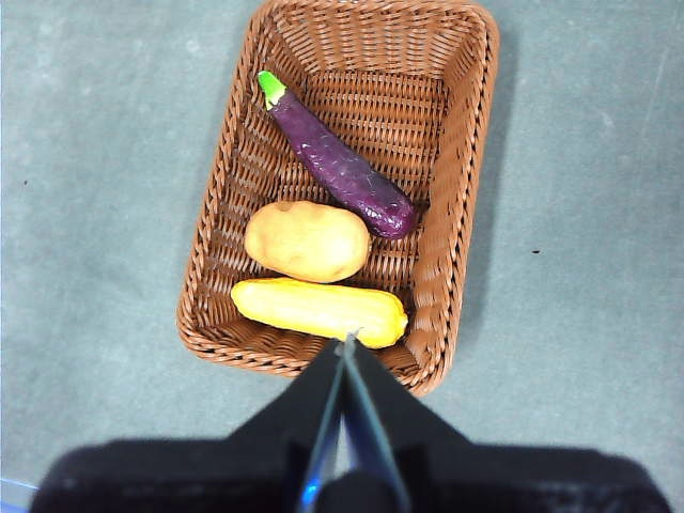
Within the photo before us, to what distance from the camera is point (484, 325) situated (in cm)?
37.1

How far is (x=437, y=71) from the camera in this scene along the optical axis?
1.327ft

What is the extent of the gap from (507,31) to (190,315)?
351 millimetres

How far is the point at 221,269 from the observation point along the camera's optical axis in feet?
1.191

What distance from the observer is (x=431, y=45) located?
1.265 ft

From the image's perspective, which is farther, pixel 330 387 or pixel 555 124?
pixel 555 124

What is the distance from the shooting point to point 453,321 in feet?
1.019

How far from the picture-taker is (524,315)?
1.207 feet

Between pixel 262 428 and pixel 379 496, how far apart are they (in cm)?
2.3

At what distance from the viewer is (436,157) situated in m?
0.397

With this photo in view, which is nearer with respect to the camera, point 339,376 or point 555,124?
point 339,376

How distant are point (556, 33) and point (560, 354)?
0.267 metres

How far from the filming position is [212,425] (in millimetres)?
383

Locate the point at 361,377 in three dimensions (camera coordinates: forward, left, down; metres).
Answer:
(0.104, -0.002, 0.027)

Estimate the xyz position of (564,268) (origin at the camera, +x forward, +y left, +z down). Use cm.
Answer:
(37.0, -16.4, 1.1)

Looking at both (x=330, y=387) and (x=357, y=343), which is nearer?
(x=330, y=387)

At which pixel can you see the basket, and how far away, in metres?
(385, 118), 0.408 metres

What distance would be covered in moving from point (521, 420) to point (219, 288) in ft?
0.796
